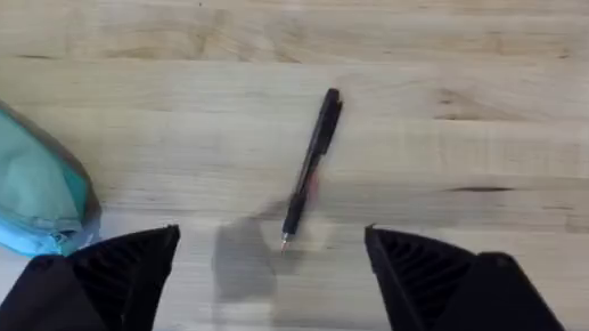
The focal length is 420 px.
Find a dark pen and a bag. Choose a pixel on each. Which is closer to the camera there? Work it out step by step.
Dark pen: pixel (329, 110), depth: about 35.2 cm
Bag: pixel (10, 188), depth: about 29.6 cm
Comparison: 29.6 < 35.2
Closer to the camera: bag
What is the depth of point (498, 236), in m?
0.353
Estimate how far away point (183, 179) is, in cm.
36.3
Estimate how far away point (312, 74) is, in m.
0.364
